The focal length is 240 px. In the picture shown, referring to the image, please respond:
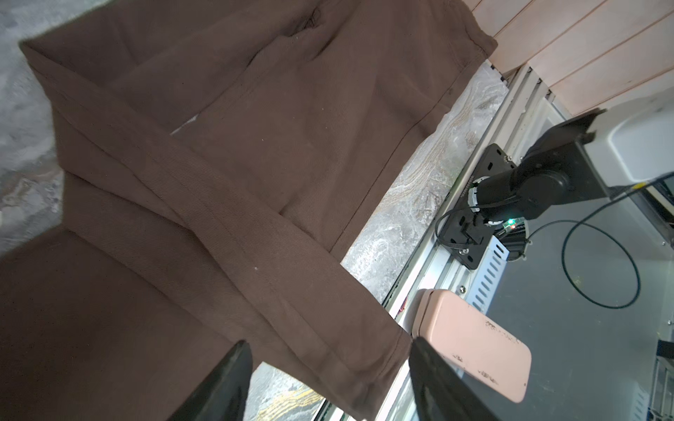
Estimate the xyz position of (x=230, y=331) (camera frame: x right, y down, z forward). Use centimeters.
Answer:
(-9.8, 10.5, 23.4)

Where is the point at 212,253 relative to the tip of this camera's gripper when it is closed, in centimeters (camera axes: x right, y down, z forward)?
(-11.4, -1.8, 13.8)

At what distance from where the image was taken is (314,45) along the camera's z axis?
0.30 metres

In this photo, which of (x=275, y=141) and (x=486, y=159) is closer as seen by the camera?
(x=275, y=141)

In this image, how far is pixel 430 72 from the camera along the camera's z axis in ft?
1.19

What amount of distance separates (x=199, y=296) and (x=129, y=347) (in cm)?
6.5

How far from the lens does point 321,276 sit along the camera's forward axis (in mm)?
262

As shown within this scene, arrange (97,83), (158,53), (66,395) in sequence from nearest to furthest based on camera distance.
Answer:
(66,395) → (97,83) → (158,53)

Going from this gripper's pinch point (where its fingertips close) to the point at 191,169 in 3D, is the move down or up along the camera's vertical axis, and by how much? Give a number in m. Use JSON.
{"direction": "up", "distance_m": 0.096}

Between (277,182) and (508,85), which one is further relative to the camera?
(508,85)

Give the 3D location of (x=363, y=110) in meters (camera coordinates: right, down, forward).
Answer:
(0.043, -0.128, 0.303)

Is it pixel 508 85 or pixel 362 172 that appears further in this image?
pixel 508 85

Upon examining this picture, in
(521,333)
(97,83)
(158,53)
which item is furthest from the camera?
(521,333)

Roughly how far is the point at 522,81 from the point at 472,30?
0.15 m

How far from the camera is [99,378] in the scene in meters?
0.20

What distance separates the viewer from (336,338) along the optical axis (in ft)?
0.85

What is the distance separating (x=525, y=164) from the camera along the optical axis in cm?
27.5

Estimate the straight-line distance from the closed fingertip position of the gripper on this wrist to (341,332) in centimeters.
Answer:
18.0

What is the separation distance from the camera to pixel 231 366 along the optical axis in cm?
7.7

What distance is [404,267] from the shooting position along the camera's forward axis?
312 mm

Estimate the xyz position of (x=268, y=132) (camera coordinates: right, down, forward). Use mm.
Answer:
(-73, -93, 277)

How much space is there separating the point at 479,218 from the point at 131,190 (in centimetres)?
42.8

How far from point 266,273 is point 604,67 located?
648 millimetres

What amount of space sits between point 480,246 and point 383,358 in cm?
20.7

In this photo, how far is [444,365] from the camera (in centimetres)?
7.6

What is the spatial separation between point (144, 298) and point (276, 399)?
0.16 metres

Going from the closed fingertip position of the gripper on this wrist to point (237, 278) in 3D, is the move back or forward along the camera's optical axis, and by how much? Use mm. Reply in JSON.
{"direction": "forward", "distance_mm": 142}
